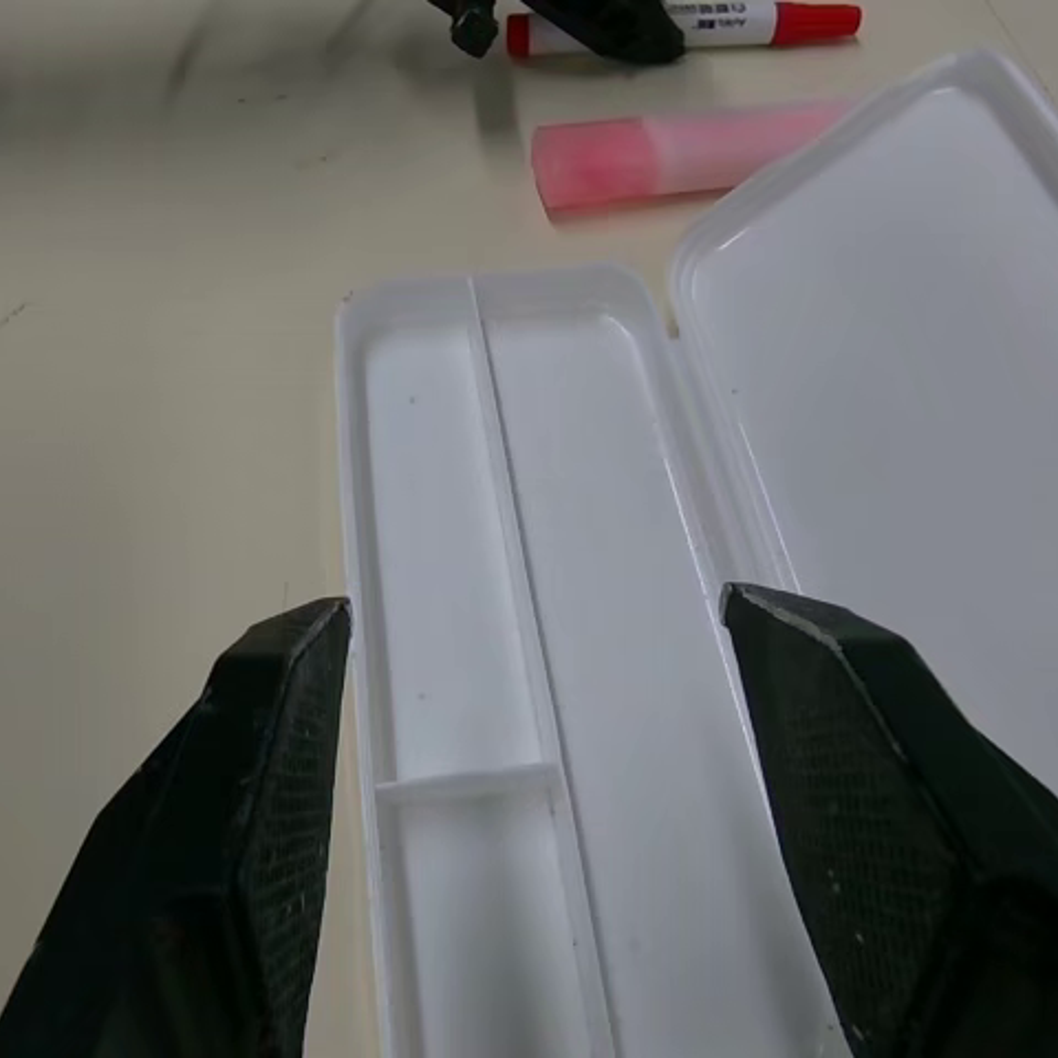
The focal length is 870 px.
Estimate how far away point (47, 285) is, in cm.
25.1
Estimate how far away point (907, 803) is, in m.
0.06
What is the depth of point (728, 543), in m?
0.20
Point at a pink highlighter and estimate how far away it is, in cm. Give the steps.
Position in the image: (591, 164)
Edges: (688, 114), (695, 191)
Size in pixels = √((695 − 688)² + (191 − 114)²) = 77 px
Physical size ≈ 2.4 cm
Depth = focal length × physical size / size in pixels = 870 × 2.4 / 77 = 27.1 cm
